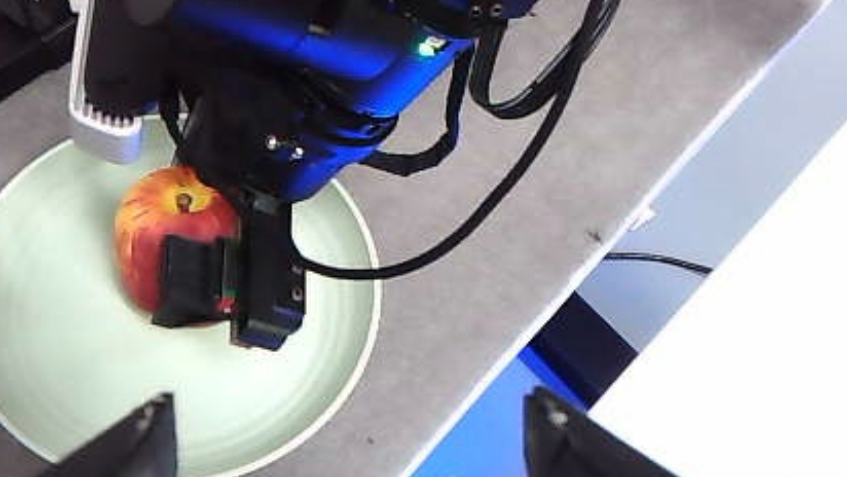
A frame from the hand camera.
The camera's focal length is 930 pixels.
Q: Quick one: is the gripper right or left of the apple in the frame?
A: Right
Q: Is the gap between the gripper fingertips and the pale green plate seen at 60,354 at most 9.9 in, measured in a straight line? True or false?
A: False
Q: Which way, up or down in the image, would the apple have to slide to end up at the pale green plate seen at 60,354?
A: Down
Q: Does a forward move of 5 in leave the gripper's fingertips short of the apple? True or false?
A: True
